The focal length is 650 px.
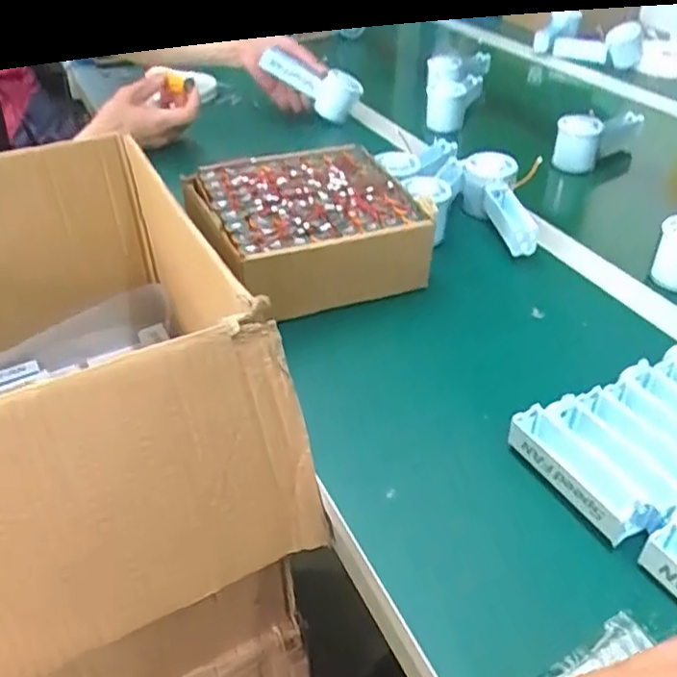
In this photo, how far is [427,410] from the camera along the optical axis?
745mm

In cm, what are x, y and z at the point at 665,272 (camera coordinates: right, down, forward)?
(31.5, -6.3, 62.3)

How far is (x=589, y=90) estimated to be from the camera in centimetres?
115.6

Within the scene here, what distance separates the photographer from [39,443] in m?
0.361

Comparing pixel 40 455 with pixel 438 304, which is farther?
pixel 438 304

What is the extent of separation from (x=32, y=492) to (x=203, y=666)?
386 mm

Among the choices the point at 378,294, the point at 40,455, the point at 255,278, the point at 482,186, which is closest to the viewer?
the point at 40,455

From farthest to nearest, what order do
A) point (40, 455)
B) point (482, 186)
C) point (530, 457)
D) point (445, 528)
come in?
point (445, 528) > point (482, 186) > point (530, 457) > point (40, 455)

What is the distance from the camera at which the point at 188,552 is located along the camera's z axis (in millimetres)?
435

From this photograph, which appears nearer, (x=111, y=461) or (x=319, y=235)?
(x=111, y=461)

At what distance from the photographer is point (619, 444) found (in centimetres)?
48.2

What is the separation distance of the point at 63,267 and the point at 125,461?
475 mm

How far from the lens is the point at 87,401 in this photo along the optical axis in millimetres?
361

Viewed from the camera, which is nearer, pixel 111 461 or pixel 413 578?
pixel 111 461

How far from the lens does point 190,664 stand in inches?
25.70

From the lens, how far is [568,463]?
48.6 cm

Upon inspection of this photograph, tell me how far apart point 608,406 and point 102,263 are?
0.613m

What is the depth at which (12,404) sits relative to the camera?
1.163ft

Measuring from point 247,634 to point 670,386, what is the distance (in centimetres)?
47.3

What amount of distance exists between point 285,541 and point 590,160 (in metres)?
0.620

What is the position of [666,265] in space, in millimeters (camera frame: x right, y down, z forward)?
(315, -70, 620)

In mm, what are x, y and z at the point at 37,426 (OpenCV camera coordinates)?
(-165, 48, 355)

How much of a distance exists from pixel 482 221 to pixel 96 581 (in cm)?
52.7
